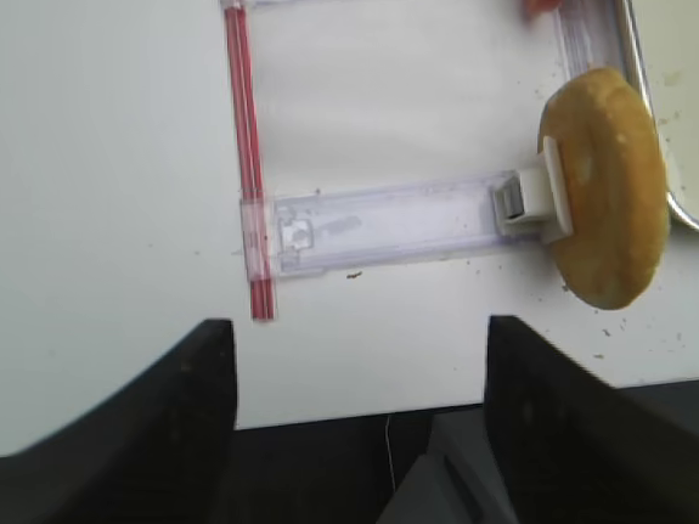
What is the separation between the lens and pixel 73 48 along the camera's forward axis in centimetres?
29.3

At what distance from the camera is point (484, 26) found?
0.950 ft

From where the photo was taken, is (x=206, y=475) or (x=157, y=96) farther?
(x=157, y=96)

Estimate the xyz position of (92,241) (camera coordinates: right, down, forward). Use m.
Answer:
(-0.122, -0.010, 0.287)

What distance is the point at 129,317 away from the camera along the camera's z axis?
0.933 feet

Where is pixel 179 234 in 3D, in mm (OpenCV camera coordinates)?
(-81, -14, 286)

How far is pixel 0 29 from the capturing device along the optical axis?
0.966 feet

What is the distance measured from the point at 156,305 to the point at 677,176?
0.254 m

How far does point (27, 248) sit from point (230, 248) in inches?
3.78

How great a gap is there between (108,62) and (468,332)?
0.219 m

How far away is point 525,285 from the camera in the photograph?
282 mm

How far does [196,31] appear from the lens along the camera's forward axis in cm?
29.2

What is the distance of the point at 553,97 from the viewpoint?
0.778 feet

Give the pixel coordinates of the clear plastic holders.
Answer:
[382,219]

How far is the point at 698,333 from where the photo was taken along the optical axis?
0.916ft

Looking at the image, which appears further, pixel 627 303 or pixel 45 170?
pixel 45 170

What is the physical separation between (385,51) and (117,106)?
135 millimetres

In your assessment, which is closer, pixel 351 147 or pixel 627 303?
pixel 627 303
